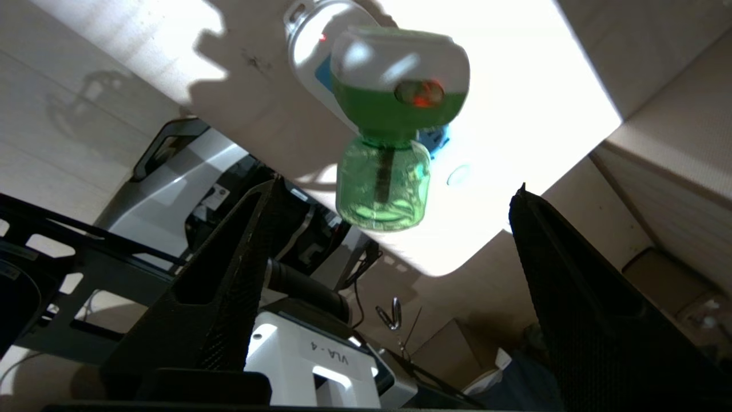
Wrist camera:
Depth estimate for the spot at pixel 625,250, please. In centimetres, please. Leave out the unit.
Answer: 156.5
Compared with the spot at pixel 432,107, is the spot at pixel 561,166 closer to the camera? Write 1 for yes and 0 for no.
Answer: 0
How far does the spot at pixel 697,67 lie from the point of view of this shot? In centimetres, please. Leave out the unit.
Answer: 26.4
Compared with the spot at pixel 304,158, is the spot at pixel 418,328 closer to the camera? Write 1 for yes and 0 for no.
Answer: 0
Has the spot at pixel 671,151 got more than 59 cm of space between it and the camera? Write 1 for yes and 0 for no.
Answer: 0
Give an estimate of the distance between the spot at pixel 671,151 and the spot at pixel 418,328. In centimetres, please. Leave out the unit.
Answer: 127.1
